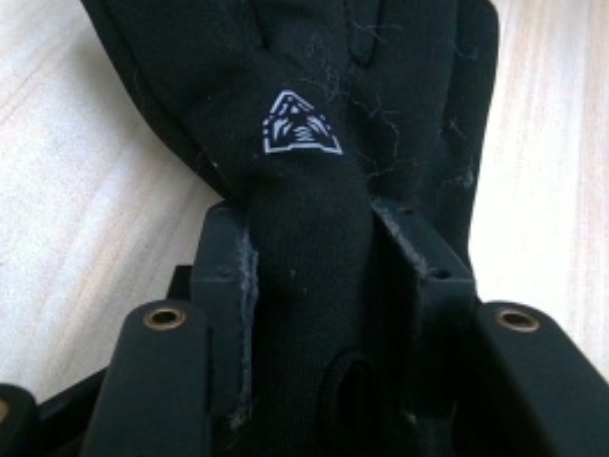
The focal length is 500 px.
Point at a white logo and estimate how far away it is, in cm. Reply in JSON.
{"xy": [294, 128], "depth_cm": 8.9}
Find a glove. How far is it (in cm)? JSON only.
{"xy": [277, 33], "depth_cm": 9.5}
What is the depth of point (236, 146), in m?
0.09
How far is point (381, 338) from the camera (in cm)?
8.6
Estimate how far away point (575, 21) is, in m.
0.18
